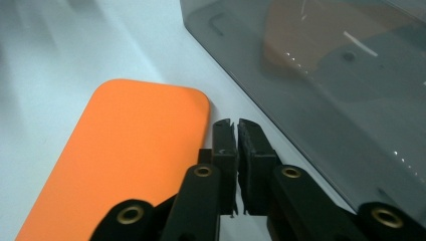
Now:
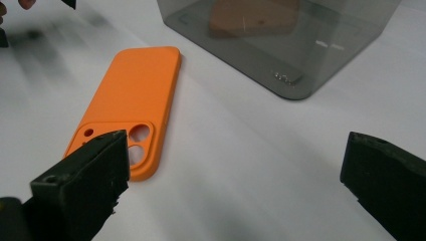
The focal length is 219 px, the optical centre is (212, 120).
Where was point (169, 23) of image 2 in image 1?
[192, 27]
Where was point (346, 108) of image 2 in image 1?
out of view
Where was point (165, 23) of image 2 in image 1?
[186, 26]
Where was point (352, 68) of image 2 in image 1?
out of view
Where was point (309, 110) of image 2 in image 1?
out of view
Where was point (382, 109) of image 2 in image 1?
out of view
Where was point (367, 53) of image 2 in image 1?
out of view
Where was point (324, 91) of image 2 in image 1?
out of view
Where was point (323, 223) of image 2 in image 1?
out of view
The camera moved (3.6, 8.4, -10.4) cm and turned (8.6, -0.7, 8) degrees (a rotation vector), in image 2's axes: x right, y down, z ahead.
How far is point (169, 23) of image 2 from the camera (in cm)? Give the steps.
In image 1: (192, 27)
Lens distortion: small
With the camera's turn undone = (192, 27) rotated by (-8.6, 0.7, -8) degrees = (186, 67)
Shift in y = 67 - 23 = 44 px
Pixels from centre = 67 - 120 = -53 px
Depth = (focal length · move down - pixels from centre · move ahead) / shift = (219 · 8.4 - (-53) · (-10.4)) / 44 = (1839.6 - 551.2) / 44 = 1288.4 / 44 = 29.3 cm
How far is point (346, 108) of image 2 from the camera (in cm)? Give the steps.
In image 1: out of view, so can't triangulate
Depth ≈ 18.4 cm
